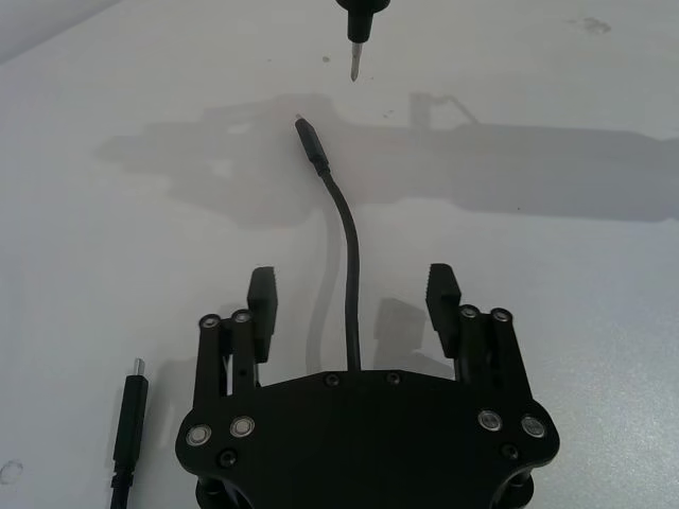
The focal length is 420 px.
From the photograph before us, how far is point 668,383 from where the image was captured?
16.9 centimetres

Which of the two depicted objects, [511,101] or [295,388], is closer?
[295,388]

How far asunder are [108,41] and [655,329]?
39.8 centimetres

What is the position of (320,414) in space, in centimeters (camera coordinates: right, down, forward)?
(-0.4, 4.0, 10.6)

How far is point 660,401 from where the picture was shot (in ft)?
0.543

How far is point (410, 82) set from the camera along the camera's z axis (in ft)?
0.897

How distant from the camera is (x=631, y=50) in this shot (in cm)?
28.1

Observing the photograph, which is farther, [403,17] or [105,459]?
[403,17]

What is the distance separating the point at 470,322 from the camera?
14.8cm

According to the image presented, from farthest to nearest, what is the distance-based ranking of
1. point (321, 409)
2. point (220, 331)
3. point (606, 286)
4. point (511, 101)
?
point (511, 101) > point (606, 286) > point (220, 331) > point (321, 409)

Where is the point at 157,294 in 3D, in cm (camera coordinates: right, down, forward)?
(-9.0, 1.9, 20.7)

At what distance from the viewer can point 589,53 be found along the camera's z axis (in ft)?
0.922

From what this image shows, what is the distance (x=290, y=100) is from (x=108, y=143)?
0.386 ft

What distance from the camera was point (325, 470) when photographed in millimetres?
93

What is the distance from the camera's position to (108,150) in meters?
0.258

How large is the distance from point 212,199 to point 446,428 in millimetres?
179

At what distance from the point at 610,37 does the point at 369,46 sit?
0.168 meters

